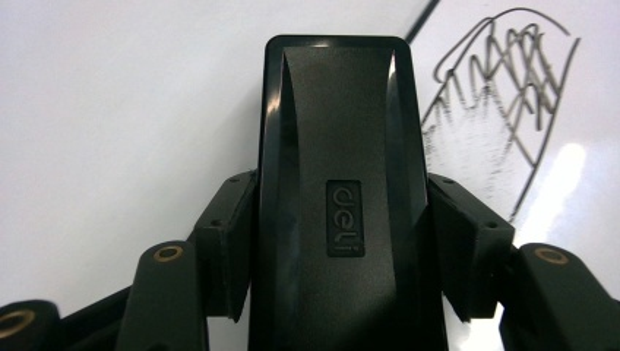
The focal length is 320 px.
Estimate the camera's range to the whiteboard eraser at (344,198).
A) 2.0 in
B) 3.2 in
B

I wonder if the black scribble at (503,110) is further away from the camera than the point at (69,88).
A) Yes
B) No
B

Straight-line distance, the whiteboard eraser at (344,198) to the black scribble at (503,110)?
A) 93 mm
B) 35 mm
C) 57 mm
A

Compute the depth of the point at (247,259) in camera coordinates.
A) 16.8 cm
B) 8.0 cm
B

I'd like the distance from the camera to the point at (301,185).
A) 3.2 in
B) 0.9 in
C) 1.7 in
A

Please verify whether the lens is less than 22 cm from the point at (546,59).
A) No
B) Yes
B

